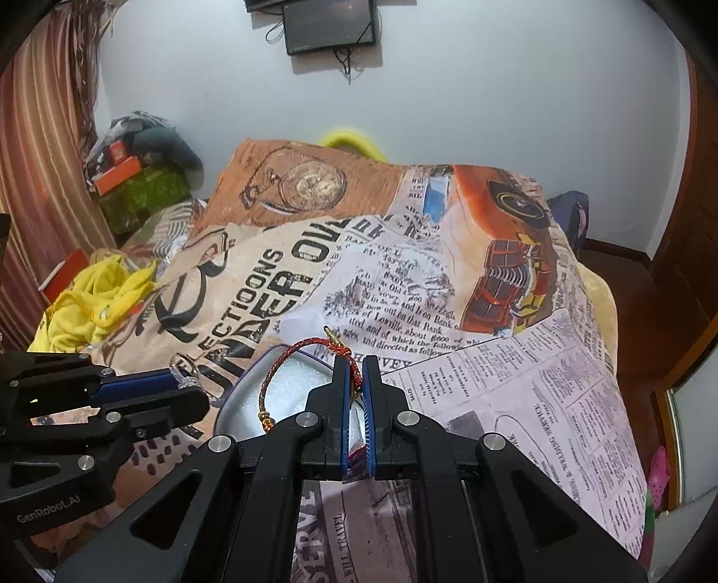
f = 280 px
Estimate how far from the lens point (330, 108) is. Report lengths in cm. 105.3cm
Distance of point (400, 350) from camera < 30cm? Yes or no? Yes
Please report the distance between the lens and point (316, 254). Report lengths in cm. 28.8cm
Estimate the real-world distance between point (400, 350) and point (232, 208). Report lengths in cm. 43.0cm
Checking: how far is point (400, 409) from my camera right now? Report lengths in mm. 85mm
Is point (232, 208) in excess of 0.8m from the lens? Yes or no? No
